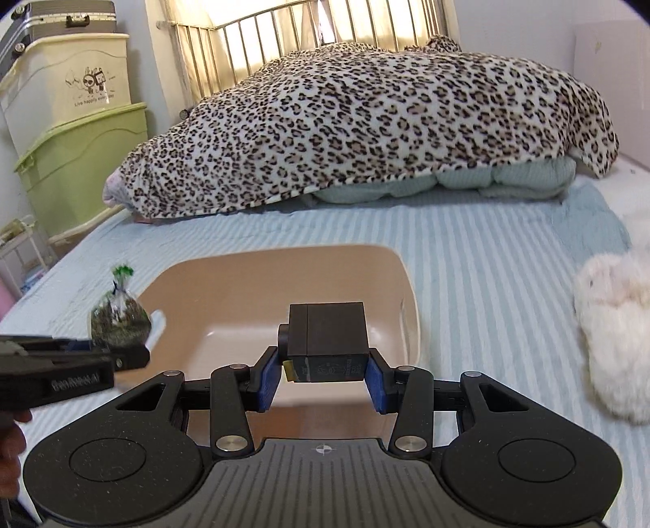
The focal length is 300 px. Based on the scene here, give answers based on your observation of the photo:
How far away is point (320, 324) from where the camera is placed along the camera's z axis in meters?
0.13

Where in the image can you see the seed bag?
(120, 321)

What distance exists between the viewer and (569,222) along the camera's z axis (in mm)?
481

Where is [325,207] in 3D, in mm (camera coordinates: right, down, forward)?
(4, -186, 711)

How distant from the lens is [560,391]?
0.23m

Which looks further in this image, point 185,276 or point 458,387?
point 185,276

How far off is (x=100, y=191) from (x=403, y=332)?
1323 millimetres

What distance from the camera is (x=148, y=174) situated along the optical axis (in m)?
0.77

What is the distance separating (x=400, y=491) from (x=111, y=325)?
0.22 metres

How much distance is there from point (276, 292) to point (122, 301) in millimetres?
206

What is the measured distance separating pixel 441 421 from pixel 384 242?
0.37m

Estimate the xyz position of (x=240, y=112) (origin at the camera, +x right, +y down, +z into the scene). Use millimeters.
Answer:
(-218, -449, 677)

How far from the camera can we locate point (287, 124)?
2.011ft

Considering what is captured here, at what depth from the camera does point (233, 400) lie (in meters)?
0.07

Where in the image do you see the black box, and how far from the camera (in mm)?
[329, 345], 126 mm

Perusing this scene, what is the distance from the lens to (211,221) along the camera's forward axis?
758 mm

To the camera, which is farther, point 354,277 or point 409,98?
point 409,98

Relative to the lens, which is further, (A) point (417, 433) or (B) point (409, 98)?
(B) point (409, 98)

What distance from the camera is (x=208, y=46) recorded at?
4.606 feet
